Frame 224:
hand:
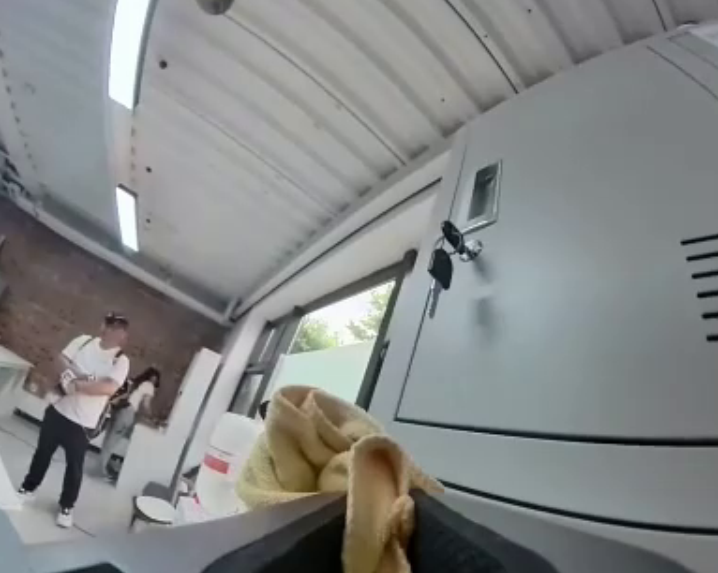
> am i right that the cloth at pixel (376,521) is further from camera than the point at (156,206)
No.
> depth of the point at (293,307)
3.25 metres.
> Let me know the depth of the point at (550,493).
0.08 metres.
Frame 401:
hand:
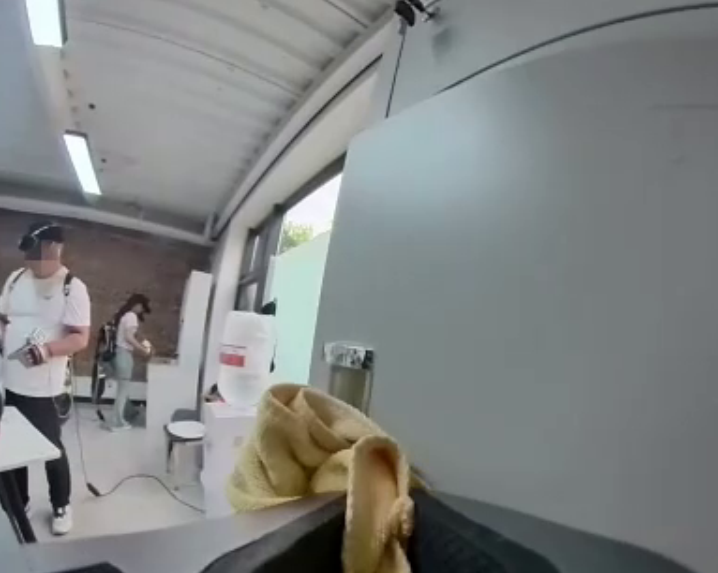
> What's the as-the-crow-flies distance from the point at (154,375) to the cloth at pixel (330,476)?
3.91 metres.
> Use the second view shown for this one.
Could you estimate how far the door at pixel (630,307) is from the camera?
0.06 metres.
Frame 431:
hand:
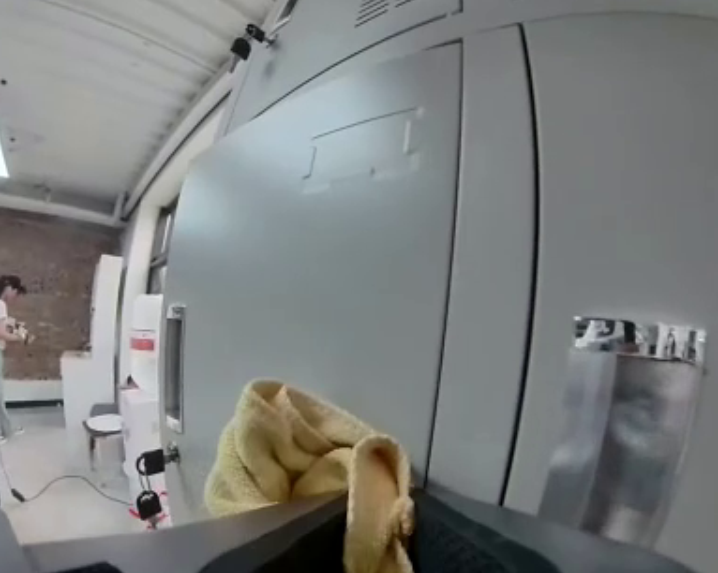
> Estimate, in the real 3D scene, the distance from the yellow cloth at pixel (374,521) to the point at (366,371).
0.06 metres.
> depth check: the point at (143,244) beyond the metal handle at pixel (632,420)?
Yes.
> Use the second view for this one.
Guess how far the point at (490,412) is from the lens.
0.09 metres.
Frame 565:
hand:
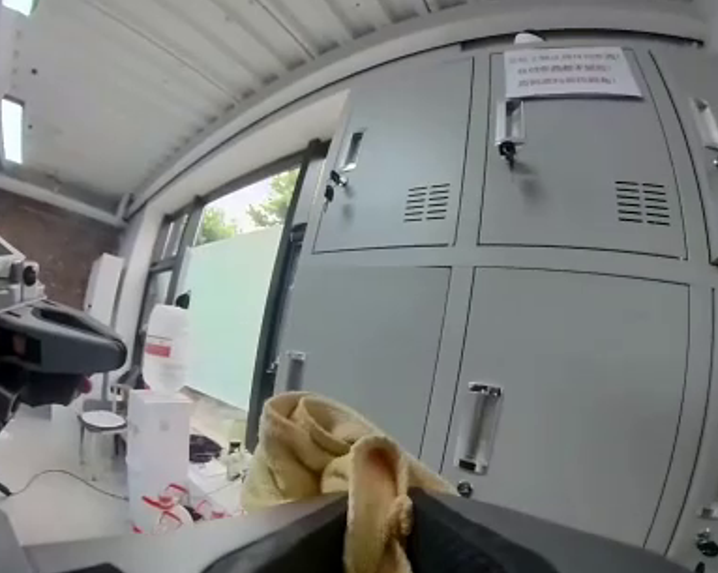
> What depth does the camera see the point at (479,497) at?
0.25 metres.
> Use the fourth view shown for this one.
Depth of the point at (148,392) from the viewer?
1.34 metres.
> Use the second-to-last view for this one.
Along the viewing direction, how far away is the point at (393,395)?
0.10 metres.
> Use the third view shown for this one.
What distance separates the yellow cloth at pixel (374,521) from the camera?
0.07 metres.
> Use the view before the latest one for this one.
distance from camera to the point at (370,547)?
0.07 metres.
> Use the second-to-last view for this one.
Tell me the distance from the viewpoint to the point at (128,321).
2.95 metres.
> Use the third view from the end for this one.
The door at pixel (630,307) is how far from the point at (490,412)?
0.06 metres.
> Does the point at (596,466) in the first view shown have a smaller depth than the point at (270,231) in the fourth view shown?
Yes.
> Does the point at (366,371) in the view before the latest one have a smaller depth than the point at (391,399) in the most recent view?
Yes.
